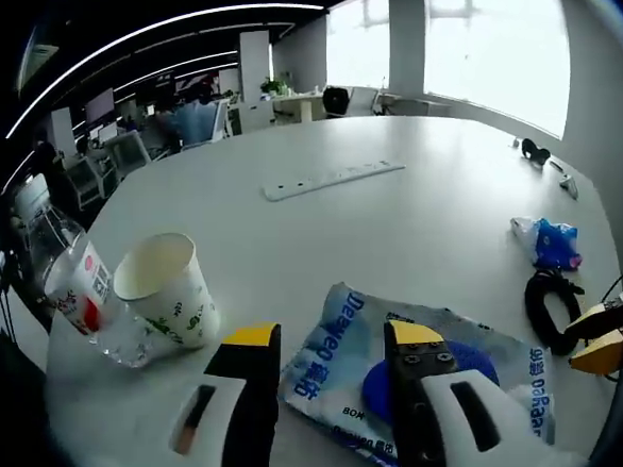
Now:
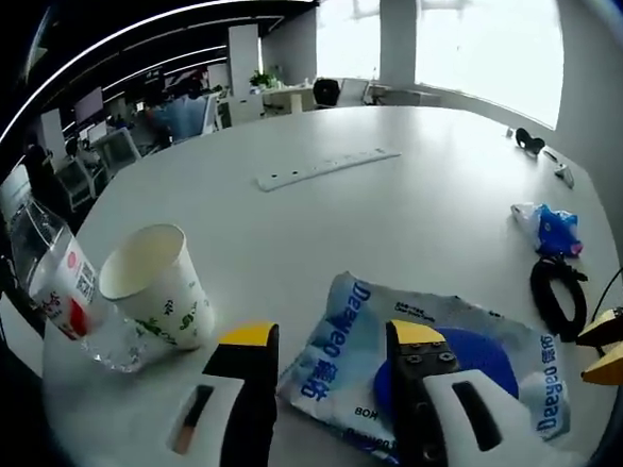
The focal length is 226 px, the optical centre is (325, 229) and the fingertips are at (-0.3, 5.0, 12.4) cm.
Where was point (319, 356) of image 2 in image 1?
[313, 358]
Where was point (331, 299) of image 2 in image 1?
[326, 307]
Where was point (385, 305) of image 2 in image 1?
[377, 315]
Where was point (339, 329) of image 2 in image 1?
[332, 335]
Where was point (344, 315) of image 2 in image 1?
[338, 322]
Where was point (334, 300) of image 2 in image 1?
[329, 308]
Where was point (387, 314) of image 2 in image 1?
[379, 322]
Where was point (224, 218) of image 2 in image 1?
[232, 226]
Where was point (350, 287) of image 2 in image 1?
[344, 297]
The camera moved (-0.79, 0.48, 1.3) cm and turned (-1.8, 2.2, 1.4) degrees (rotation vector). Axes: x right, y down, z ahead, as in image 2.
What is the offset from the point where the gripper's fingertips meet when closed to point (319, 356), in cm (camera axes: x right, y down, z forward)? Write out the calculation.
Same point in image 1: (313, 358)
Lens distortion: too large to triangulate
Depth ≈ 12.9 cm
Right of the camera ≈ -0.4 cm
Down from the camera ≈ 8.1 cm
From the fingertips = (right, down, depth) - fingertips = (-0.4, 8.1, 12.9) - (-0.3, 5.0, 12.4) = (-0.1, 3.1, 0.5) cm
Would the fingertips close on that exact spot? no
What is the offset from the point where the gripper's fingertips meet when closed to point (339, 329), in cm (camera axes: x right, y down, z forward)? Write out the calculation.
Same point in image 1: (332, 335)
Lens distortion: small
With the camera's turn undone = (332, 335) rotated by (1.8, -2.2, -1.4) degrees = (326, 326)
Disparity in x = 326 - 339 = -13 px
Pixels from centre = 326 - 325 = 1 px
Depth = (focal length · move right - pixels from centre · move ahead) / disparity = (226 · (-0.79) - 1 · 1.3) / (-13) = (-178.54 - 1.3) / (-13) = -179.84 / (-13) = 13.8 cm
Right of the camera ≈ 0.9 cm
Down from the camera ≈ 6.5 cm
From the fingertips = (right, down, depth) - fingertips = (0.9, 6.5, 13.8) - (-0.3, 5.0, 12.4) = (1.2, 1.5, 1.4) cm
Would the fingertips close on that exact spot? maybe
